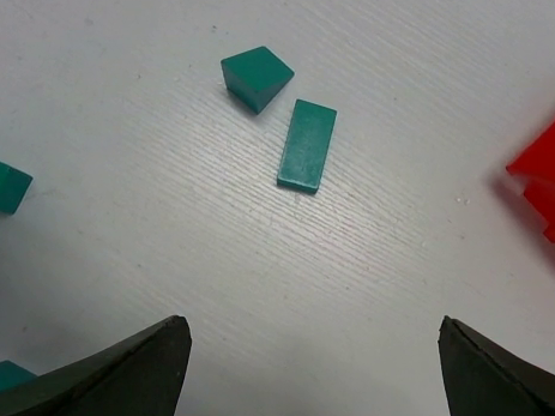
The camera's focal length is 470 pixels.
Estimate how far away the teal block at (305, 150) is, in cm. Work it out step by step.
True size ≈ 5.1 cm
Edge pixels: (296, 188), (317, 105)
Size in pixels = √((317 − 296)² + (188 − 105)²) = 86 px
Distance from the camera = focal length × true size ÷ size in pixels = 470 × 5.1 ÷ 86 = 27.9 cm
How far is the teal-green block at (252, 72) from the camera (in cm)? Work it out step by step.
True size ≈ 3.0 cm
Edge pixels: (235, 56), (276, 94)
Size in pixels = √((276 − 235)² + (94 − 56)²) = 56 px
Distance from the camera = focal length × true size ÷ size in pixels = 470 × 3.0 ÷ 56 = 25.2 cm
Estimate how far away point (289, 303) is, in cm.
28.5
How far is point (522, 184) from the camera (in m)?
0.306
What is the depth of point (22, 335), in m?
0.263
